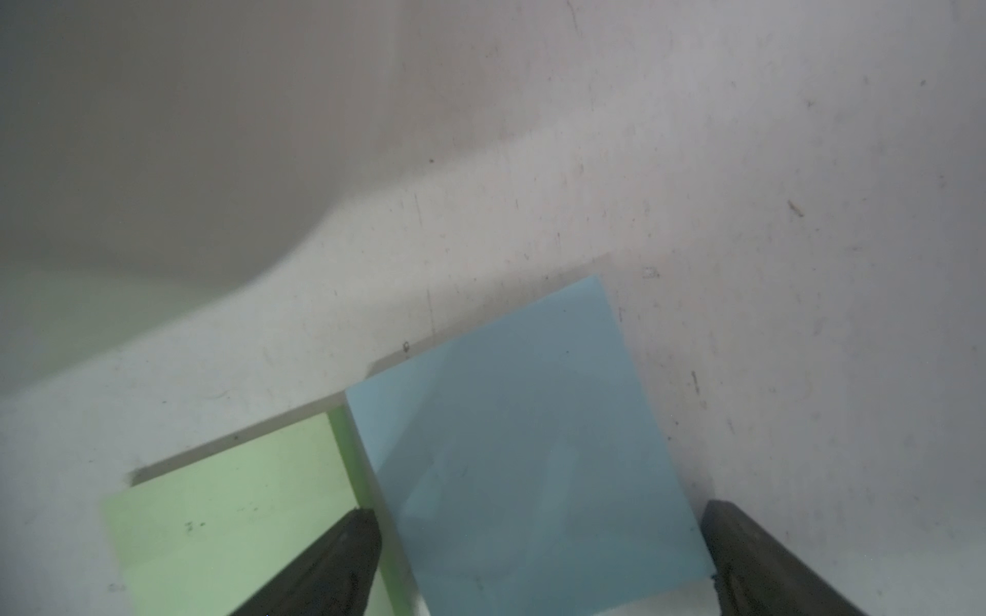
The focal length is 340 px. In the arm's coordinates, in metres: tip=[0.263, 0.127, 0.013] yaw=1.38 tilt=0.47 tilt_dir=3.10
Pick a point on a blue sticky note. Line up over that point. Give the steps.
Blue sticky note: at (523, 438)
Going straight down, the gripper lands at: (529, 518)
Error right in the picture ~ -0.001 m
Error up in the picture ~ 0.022 m
Picture right, in the arm's axes = (cos(yaw), sin(yaw)) = (cos(1.38), sin(1.38)) = (0.190, 0.982)
Picture up, in the arm's axes = (-sin(yaw), cos(yaw)) = (-0.982, 0.190)
Move = error right * picture right + error up * picture up = -0.001 * (0.190, 0.982) + 0.022 * (-0.982, 0.190) = (-0.022, 0.003) m
Goal = tip + move = (0.263, 0.127) + (-0.022, 0.003) = (0.241, 0.130) m
Length of the move = sqrt((-0.022)**2 + 0.003**2) = 0.022 m
Lined up to begin with (within 0.02 m)? 0.022 >= 0.02, so no
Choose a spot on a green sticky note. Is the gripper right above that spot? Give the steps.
Green sticky note: at (225, 534)
Going straight down, the gripper lands at: (529, 518)
Error right in the picture ~ -0.092 m
Error up in the picture ~ -0.010 m
Picture right, in the arm's axes = (cos(yaw), sin(yaw)) = (cos(1.38), sin(1.38)) = (0.190, 0.982)
Picture up, in the arm's axes = (-sin(yaw), cos(yaw)) = (-0.982, 0.190)
Move = error right * picture right + error up * picture up = -0.092 * (0.190, 0.982) + (-0.010) * (-0.982, 0.190) = (-0.008, -0.092) m
Goal = tip + move = (0.263, 0.127) + (-0.008, -0.092) = (0.255, 0.035) m
Length of the move = sqrt((-0.008)**2 + (-0.092)**2) = 0.092 m
Lined up (within 0.02 m)? 0.092 >= 0.02, so no
